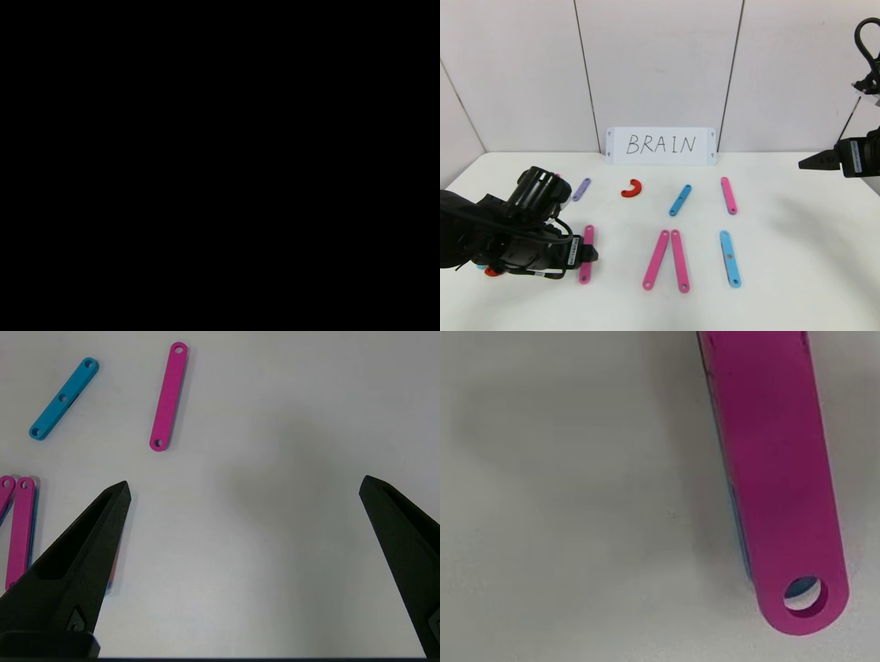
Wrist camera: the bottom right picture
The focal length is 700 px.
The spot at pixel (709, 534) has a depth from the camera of 155 mm.
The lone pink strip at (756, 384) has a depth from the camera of 137 mm.
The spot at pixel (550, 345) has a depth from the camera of 140 mm.
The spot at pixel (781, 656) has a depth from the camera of 166 mm.
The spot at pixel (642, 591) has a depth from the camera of 157 mm.
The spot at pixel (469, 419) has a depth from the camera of 141 mm.
